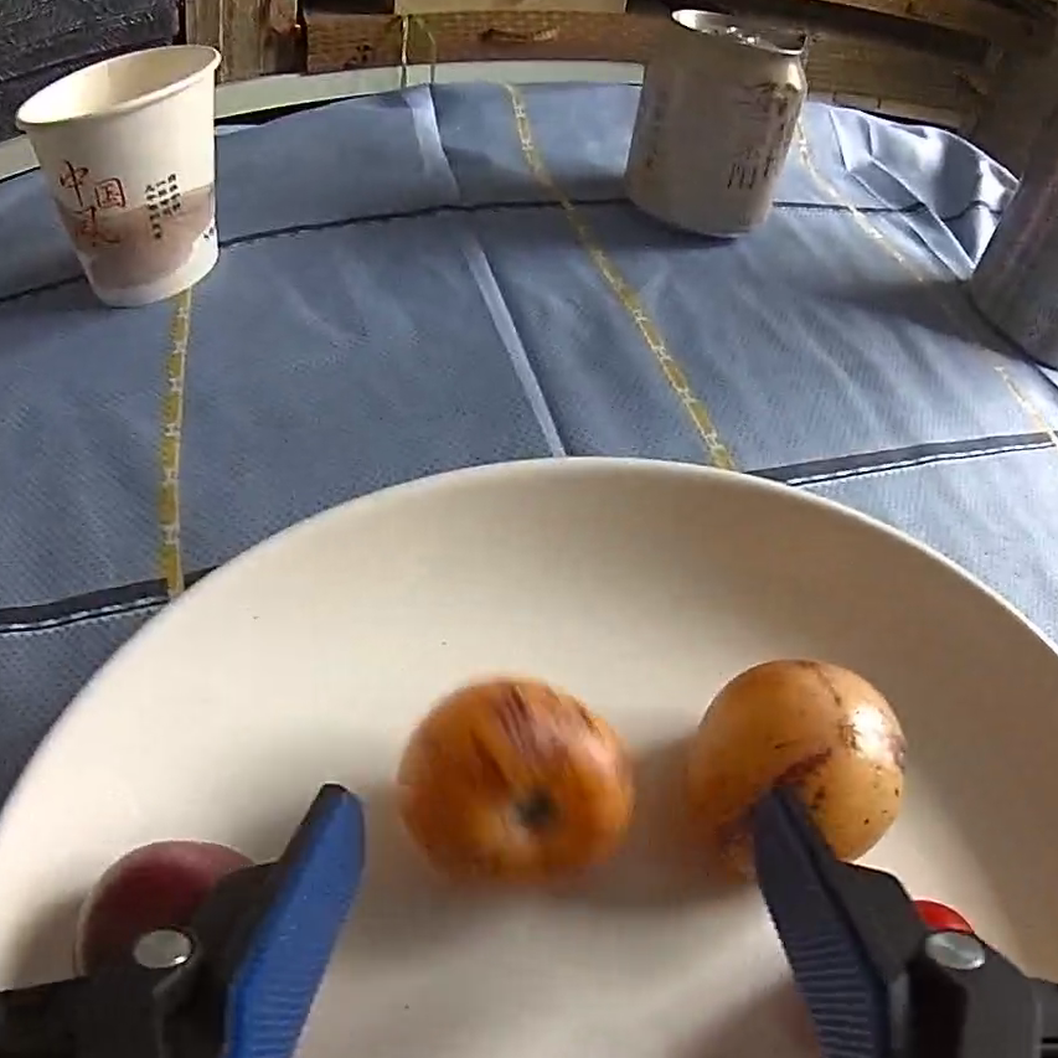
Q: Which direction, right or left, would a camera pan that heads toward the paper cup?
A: left
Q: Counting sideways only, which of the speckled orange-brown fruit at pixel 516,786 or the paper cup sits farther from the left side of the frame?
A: the speckled orange-brown fruit
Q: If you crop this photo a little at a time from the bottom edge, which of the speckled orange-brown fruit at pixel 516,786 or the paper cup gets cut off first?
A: the speckled orange-brown fruit
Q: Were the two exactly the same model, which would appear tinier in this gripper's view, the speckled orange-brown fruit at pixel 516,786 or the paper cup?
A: the paper cup
